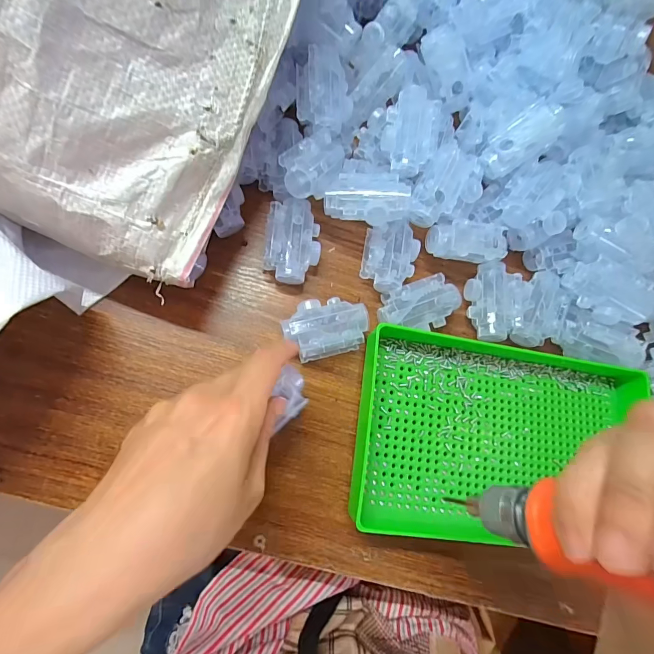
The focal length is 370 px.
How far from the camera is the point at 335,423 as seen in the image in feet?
0.996

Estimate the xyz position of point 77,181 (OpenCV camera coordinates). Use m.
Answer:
(-0.146, -0.085, 0.216)

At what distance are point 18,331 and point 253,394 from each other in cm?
20.4

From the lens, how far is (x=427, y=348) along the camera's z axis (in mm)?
316

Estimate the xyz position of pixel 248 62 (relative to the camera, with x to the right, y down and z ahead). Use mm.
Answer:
(-52, -172, 241)

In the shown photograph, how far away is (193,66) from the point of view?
0.222m

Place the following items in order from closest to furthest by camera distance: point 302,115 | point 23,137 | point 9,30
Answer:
point 9,30 → point 23,137 → point 302,115

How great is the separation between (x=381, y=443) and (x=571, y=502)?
175 mm

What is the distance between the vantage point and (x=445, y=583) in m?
0.289

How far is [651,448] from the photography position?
0.371ft

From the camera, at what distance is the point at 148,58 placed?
0.680 ft

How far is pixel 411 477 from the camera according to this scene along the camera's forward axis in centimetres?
29.2

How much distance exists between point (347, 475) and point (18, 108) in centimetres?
30.9

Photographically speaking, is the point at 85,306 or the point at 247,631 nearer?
the point at 85,306

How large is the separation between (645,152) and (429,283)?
10.04 inches

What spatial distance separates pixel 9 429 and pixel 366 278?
289 mm

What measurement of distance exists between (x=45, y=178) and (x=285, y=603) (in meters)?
0.367

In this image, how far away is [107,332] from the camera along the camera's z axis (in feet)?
0.939

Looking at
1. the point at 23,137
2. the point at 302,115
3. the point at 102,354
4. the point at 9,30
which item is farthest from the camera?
the point at 302,115

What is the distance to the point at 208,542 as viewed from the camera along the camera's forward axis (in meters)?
0.160

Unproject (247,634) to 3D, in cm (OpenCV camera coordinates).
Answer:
(-6.9, 26.5, 31.8)

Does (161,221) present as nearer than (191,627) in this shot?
Yes

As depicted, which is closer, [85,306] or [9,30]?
[9,30]
